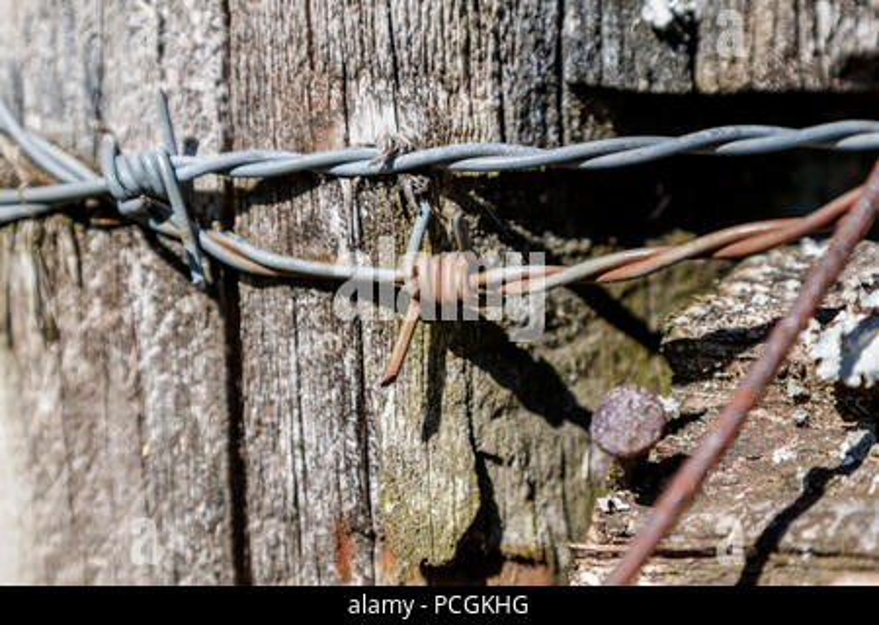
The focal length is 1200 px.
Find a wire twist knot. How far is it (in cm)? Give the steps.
Location: (153, 186)
Opposite edges: (112, 135), (204, 286)
Apparent size = √((204 − 112)² + (286 − 135)²) = 177 px
True size ≈ 2.8 cm
Distance from the camera = focal length × true size ÷ apparent size = 1200 × 2.8 ÷ 177 = 19.0 cm
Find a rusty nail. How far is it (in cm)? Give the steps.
Location: (627, 422)
Opposite edges: (598, 446), (655, 397)
Apparent size = √((655 − 598)² + (446 − 397)²) = 75 px
True size ≈ 1.1 cm
Distance from the camera = focal length × true size ÷ apparent size = 1200 × 1.1 ÷ 75 = 17.6 cm
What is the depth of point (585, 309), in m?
0.213
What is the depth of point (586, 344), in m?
0.213
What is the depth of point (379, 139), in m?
0.186
